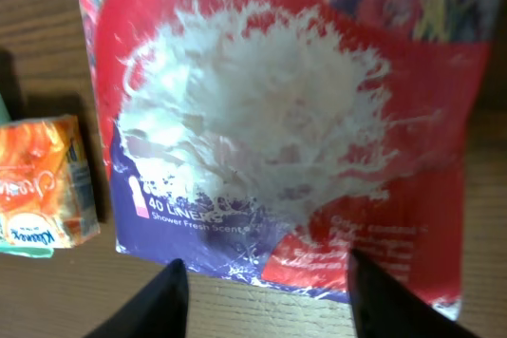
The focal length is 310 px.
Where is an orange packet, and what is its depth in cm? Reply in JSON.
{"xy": [31, 150], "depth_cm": 16.4}
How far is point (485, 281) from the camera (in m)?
0.13
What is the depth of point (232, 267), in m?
0.10
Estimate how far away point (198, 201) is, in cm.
9.7
